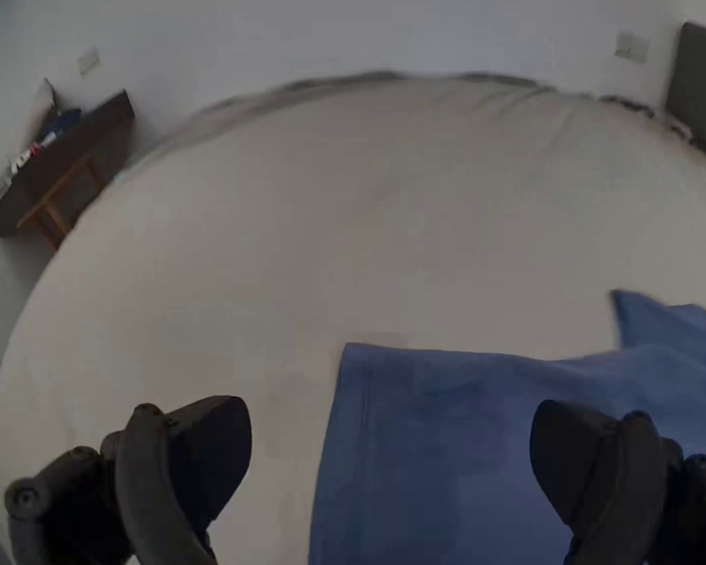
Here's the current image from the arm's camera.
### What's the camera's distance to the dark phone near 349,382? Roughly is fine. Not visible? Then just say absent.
absent

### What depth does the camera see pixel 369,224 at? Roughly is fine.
0.25 m.

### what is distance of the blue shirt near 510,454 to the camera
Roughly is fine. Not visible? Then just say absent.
0.13 m.

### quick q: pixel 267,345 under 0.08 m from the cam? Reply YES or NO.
NO.

